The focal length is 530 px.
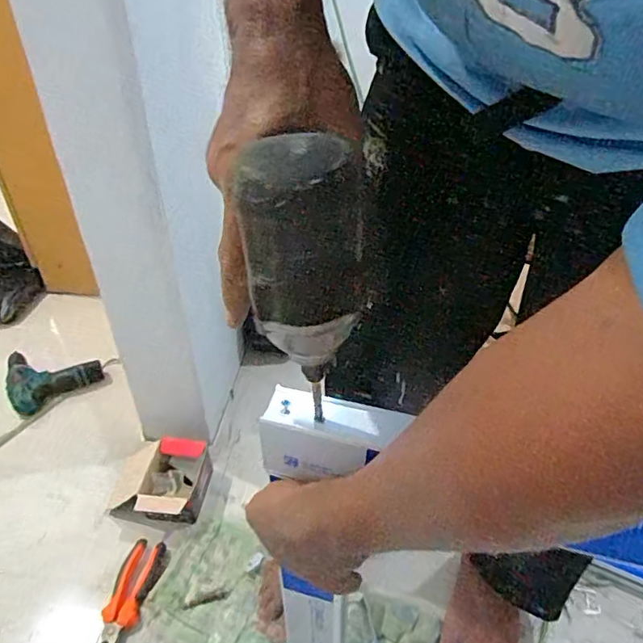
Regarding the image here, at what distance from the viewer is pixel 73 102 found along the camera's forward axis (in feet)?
2.21

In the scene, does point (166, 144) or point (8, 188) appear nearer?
point (166, 144)

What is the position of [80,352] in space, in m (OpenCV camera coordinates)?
(-0.707, 0.091, 1.556)

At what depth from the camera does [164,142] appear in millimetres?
727

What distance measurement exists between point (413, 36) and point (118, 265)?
1.926 ft

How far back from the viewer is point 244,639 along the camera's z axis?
780 mm

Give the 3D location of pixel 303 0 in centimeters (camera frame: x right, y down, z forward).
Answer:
(-0.9, -16.5, 27.1)

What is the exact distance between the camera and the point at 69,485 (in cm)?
101.2

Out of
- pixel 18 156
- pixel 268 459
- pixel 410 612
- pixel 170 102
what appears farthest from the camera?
pixel 18 156

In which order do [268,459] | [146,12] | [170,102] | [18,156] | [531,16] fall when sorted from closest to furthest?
[531,16] → [268,459] → [146,12] → [170,102] → [18,156]

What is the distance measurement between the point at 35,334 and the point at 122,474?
0.65 meters

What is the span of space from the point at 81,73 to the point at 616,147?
60.6cm

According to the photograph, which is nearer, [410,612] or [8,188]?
[410,612]

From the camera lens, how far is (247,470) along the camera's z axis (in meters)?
1.03

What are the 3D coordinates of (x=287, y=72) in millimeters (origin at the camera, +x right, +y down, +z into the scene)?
(-18, -129, 274)

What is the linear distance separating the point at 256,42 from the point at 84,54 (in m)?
0.47

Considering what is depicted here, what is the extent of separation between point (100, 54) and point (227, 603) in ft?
2.61

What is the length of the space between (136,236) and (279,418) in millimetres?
527

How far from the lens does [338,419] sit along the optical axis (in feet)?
1.21

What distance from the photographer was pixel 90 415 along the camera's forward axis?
113.4 centimetres

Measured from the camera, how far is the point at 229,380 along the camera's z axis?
1.17 metres

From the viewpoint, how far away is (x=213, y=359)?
3.353 ft

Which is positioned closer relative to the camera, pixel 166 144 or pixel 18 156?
pixel 166 144
